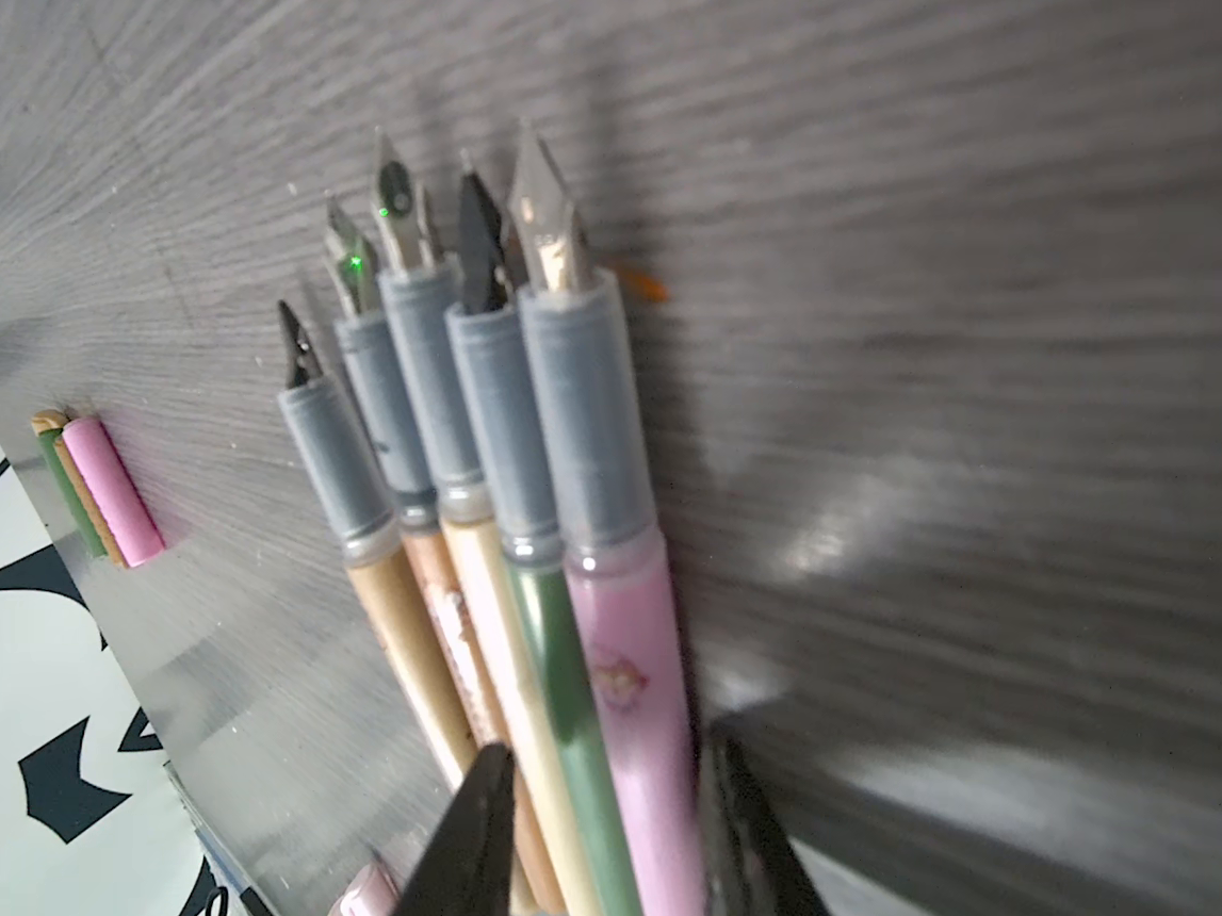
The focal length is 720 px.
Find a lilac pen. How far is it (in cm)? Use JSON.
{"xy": [569, 306], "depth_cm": 6.8}
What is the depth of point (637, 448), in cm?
7.5
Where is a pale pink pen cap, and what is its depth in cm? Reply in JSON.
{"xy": [86, 439], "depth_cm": 27.7}
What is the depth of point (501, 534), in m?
0.087
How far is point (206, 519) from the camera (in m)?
0.231
